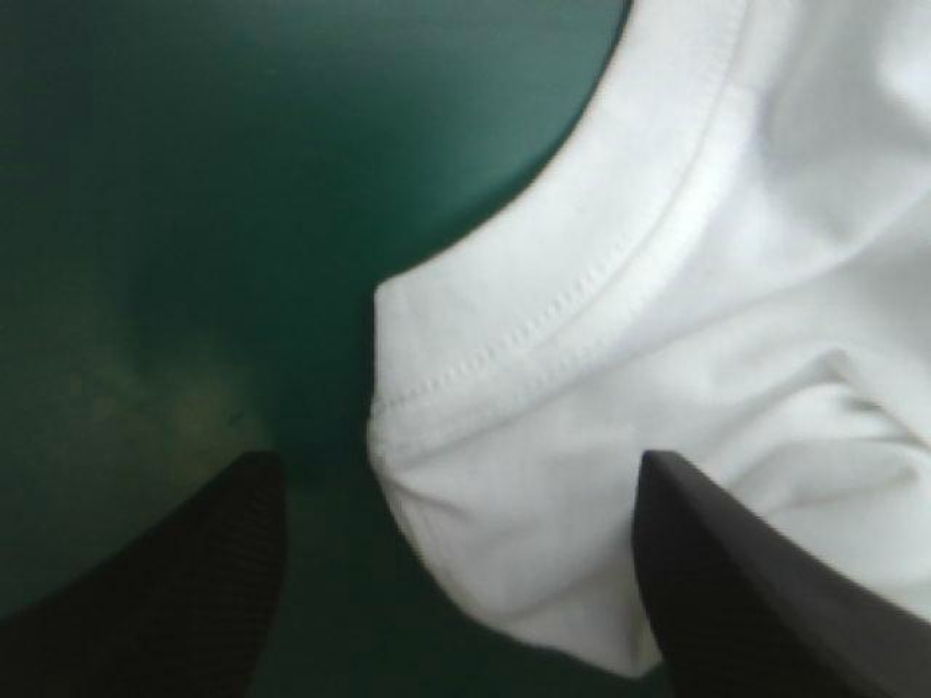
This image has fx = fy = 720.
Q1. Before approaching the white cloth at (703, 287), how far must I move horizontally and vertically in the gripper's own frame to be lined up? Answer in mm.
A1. Move the gripper 41 mm to the right and 32 mm up.

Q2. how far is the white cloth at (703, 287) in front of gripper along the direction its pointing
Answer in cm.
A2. 1.7 cm forward.

